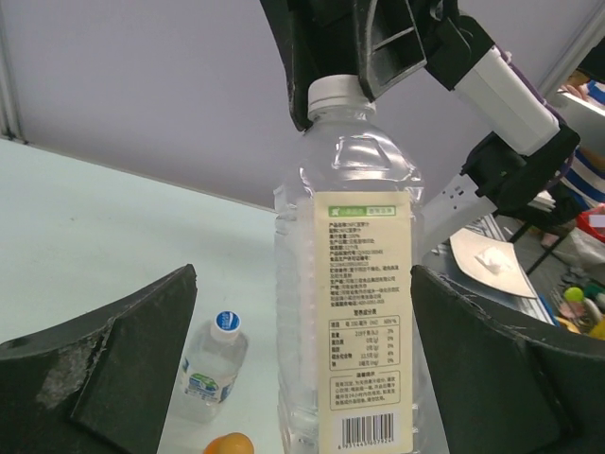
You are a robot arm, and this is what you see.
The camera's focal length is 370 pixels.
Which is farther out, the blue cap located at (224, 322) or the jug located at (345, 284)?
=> The blue cap
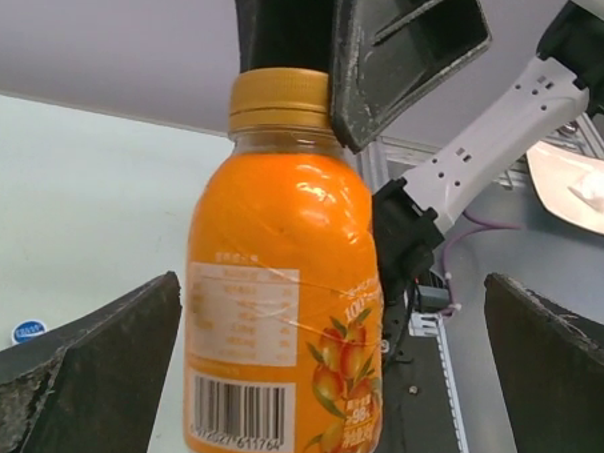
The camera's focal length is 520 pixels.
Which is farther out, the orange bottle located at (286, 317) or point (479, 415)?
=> Point (479, 415)
